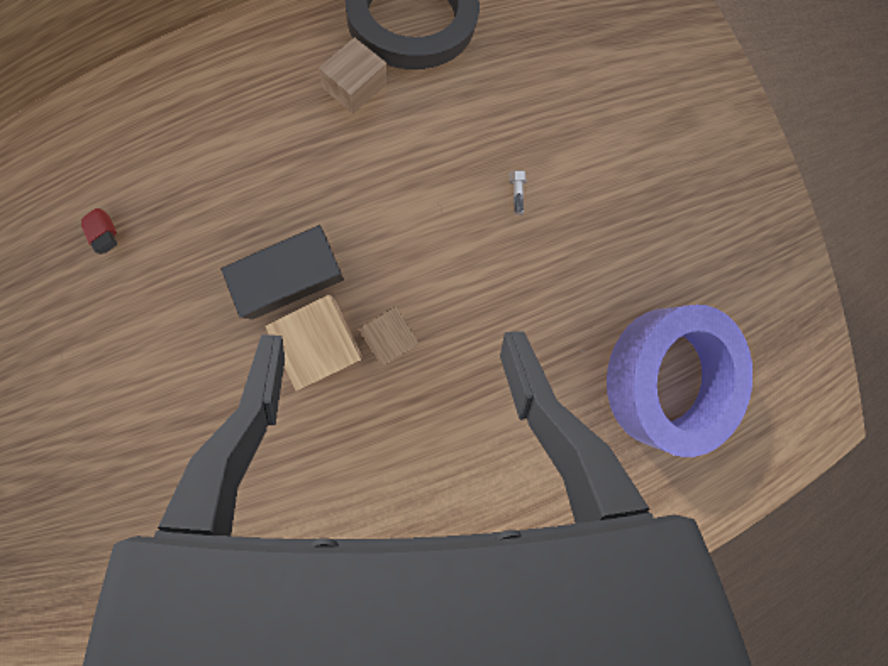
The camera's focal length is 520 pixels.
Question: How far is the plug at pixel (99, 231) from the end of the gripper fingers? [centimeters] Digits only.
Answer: 32.2

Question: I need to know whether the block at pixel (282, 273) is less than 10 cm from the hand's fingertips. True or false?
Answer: False.

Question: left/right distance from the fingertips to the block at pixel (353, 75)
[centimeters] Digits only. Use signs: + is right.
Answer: -1.4

